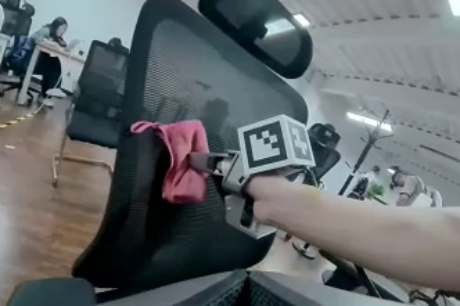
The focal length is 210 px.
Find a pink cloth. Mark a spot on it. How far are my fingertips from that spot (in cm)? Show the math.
Where the fingertips would meet: at (260, 270), depth ≈ 11.0 cm
Pink cloth: at (182, 158), depth ≈ 33.7 cm
Forward = object depth - fingertip depth = 33.7 - 11.0 = 22.7 cm
Right of the fingertips ≈ -11.3 cm
Down from the fingertips ≈ -7.9 cm
Distance = √(forward² + right² + down²) = √(22.7² + (-11.3)² + (-7.9)²) = 26.6 cm
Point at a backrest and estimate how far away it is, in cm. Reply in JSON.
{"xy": [173, 89], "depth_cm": 34.3}
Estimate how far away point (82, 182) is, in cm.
121.5
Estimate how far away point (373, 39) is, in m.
2.127
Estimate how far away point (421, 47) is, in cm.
199.5
